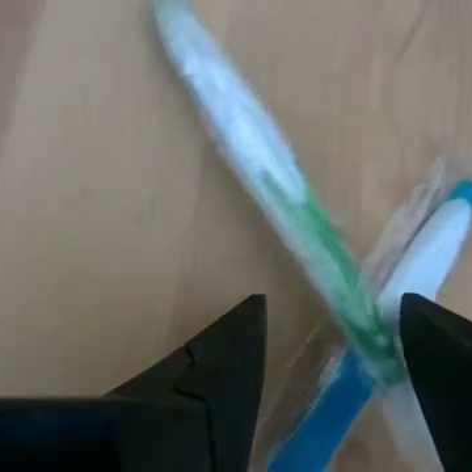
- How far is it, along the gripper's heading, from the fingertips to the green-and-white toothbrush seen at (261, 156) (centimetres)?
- 1 cm
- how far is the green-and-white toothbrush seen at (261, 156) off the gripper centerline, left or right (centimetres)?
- left 2 cm
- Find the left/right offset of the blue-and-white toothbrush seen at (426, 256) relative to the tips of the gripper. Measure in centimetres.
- right 3 cm
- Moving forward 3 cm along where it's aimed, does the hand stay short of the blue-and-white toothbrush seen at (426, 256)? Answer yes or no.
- no
